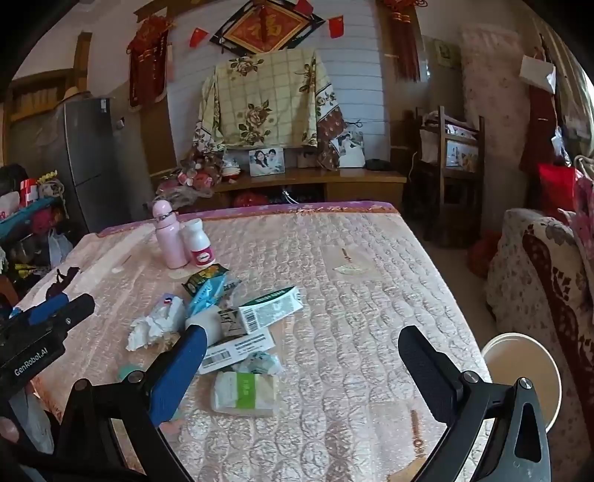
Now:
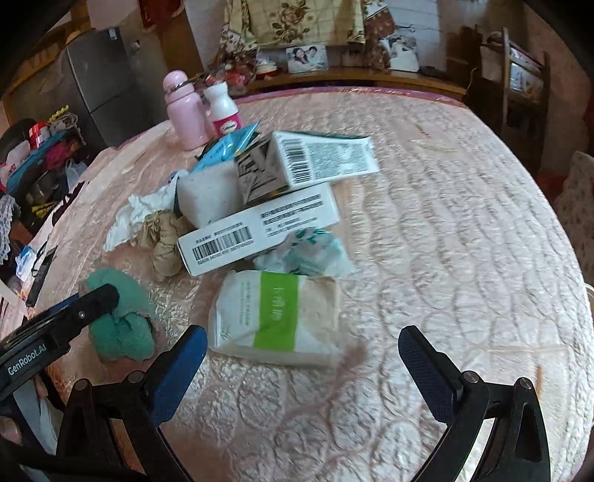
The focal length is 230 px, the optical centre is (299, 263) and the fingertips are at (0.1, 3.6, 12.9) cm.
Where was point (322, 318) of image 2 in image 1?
[267, 394]
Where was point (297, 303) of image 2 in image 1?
[255, 387]
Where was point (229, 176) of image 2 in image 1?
[215, 319]
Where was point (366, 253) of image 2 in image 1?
[293, 360]
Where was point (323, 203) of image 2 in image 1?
[265, 338]
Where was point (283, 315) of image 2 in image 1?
[248, 393]
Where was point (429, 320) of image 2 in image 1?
[328, 392]
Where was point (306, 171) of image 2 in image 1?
[255, 325]
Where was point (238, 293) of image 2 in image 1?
[225, 383]
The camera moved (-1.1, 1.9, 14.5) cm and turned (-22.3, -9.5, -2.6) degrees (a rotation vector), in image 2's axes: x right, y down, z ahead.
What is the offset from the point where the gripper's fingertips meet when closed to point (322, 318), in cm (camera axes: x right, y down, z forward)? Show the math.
Match in image 1: (267, 394)
Lens distortion: too large to triangulate
Depth ≈ 12.0 cm
Right of the camera ≈ 1.3 cm
Down from the camera ≈ 3.0 cm
From the fingertips = (right, down, depth) − fingertips = (1.3, 3.0, 12.0) − (0.1, 3.6, 12.9) = (1.2, -0.6, -0.9) cm
Between the fingers? yes
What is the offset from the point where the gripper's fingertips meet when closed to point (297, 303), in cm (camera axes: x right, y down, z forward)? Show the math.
Match in image 1: (255, 387)
Lens distortion: too large to triangulate
Depth ≈ 12.6 cm
Right of the camera = (x − centre x) × depth ÷ focal length = (297 − 299) × 12.6 ÷ 230 = -0.1 cm
Down from the camera = (y − centre y) × depth ÷ focal length = (303 − 263) × 12.6 ÷ 230 = 2.2 cm
From the fingertips = (right, down, depth) − fingertips = (-0.1, 2.2, 12.6) − (0.1, 3.6, 12.9) = (-0.2, -1.4, -0.3) cm
Between the fingers? maybe
